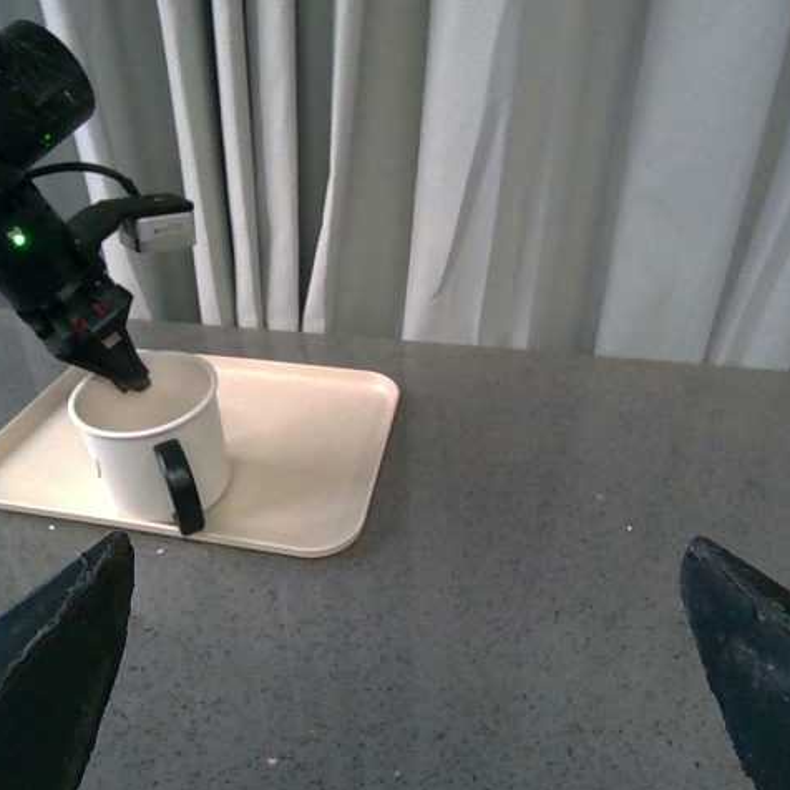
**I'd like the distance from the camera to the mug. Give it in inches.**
15.9 in

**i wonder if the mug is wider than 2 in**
yep

